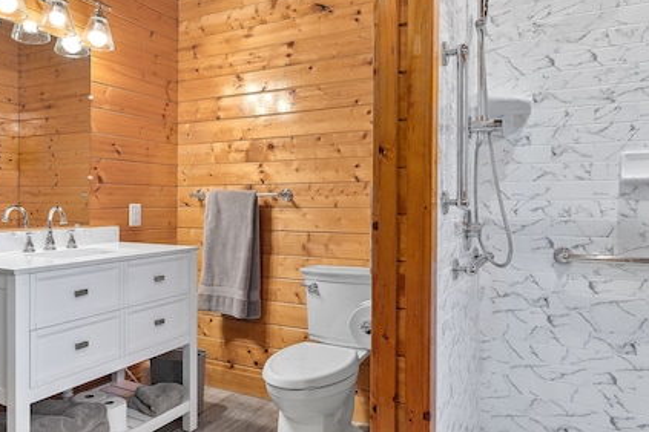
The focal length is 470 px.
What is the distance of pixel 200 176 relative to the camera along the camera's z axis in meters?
2.90

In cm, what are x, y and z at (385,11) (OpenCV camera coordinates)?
(16, -55, 128)

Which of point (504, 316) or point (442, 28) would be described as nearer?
point (442, 28)

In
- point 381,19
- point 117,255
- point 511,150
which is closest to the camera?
point 381,19

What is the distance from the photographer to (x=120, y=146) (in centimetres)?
260

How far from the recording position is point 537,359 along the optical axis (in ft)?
7.47

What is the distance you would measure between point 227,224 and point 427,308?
5.33 ft

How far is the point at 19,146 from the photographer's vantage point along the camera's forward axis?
2137 millimetres

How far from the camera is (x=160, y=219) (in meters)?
2.87

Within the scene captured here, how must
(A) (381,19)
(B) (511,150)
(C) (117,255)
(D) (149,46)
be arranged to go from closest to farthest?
(A) (381,19)
(C) (117,255)
(B) (511,150)
(D) (149,46)

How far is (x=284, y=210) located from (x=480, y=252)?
105 centimetres

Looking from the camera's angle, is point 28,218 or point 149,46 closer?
point 28,218

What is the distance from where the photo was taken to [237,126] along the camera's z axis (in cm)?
277

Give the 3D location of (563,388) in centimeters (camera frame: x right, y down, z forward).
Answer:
(108, 78, 223)

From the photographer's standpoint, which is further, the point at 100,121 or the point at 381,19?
the point at 100,121

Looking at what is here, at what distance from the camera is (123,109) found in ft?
8.56

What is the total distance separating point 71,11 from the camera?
7.60 ft

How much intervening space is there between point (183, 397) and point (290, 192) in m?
1.18

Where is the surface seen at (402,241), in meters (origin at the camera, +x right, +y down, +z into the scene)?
(0.21, 0.07, 1.29)

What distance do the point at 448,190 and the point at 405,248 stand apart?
401mm

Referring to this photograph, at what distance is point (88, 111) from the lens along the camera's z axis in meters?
2.42

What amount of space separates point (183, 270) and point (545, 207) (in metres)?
1.74

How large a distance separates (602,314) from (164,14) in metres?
2.87
